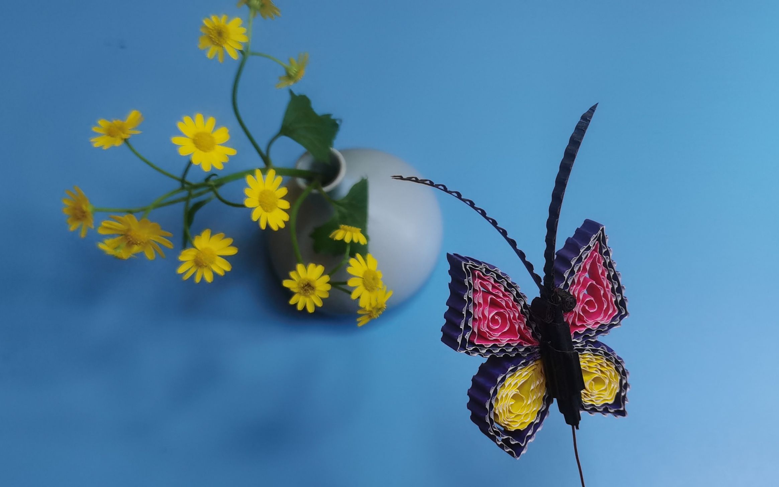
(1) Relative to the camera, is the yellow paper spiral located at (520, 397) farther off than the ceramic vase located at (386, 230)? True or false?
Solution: false
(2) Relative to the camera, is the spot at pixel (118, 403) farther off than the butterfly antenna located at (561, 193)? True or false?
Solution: true
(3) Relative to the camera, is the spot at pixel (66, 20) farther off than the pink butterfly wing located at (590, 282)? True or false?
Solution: true
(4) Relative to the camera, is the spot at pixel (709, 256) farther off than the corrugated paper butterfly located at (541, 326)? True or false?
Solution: true
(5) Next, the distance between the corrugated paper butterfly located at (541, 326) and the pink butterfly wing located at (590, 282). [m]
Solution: Close to 0.030 meters.
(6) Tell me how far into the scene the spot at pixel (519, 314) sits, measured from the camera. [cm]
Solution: Depth: 35.7 centimeters.
